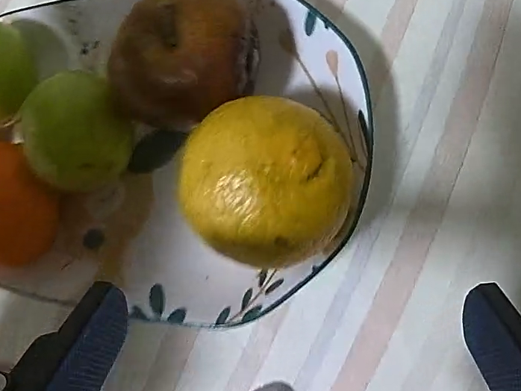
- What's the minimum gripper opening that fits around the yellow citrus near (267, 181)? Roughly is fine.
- Maybe 6 cm.
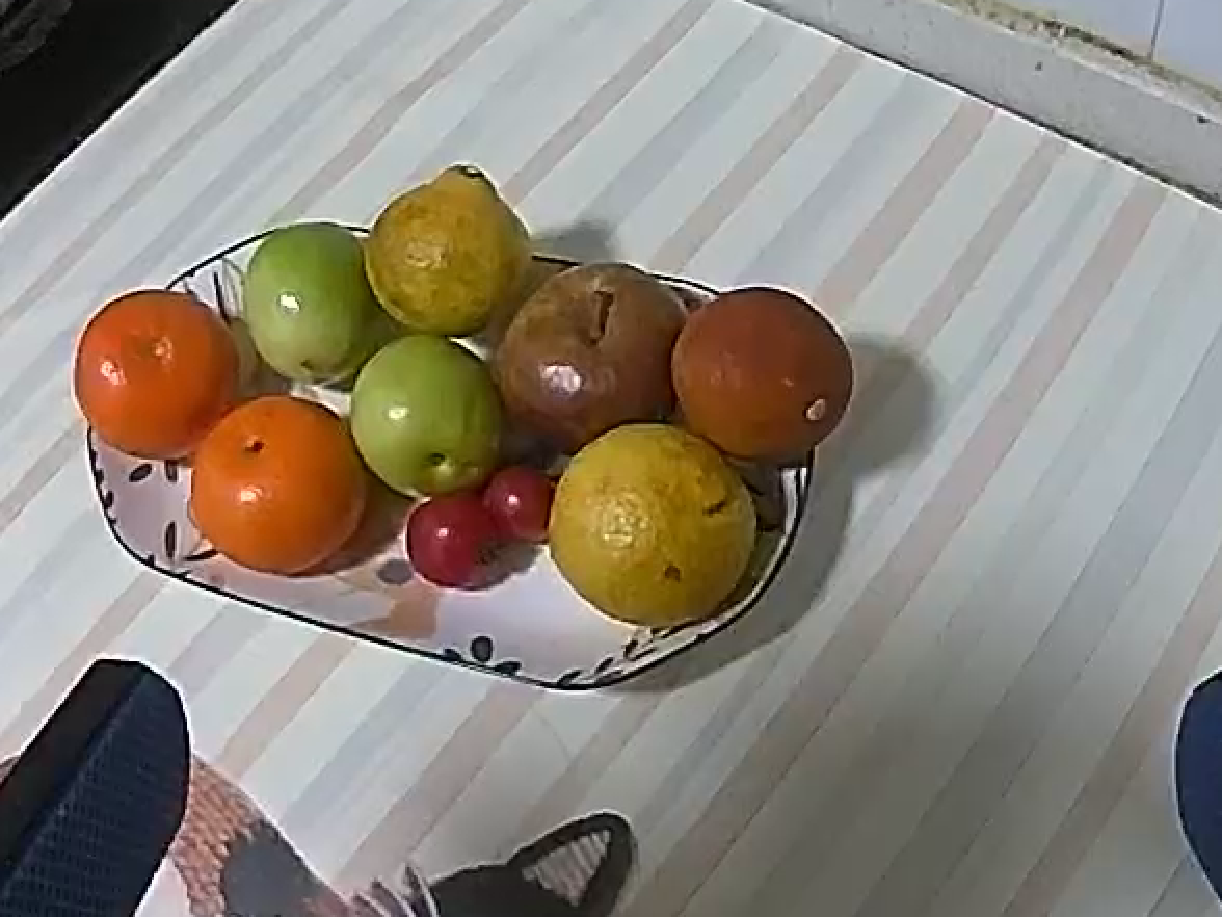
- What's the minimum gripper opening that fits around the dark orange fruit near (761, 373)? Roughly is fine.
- Maybe 6 cm.
